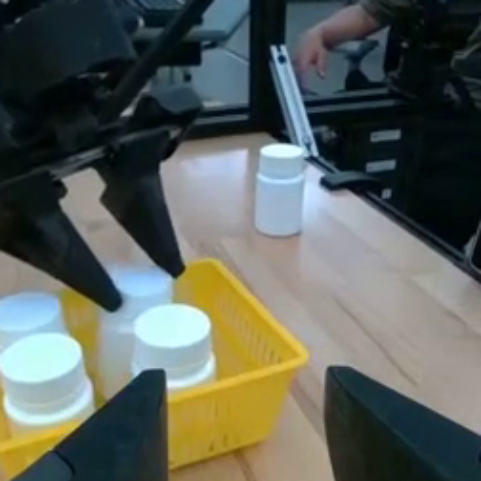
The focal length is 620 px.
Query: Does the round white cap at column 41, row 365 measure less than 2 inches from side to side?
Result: yep
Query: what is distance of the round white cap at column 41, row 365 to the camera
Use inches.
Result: That's 10.1 inches.
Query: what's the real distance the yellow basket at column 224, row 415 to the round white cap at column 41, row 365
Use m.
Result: About 0.085 meters, straight-line.
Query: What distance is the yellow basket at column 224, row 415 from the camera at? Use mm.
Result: Its depth is about 280 millimeters.
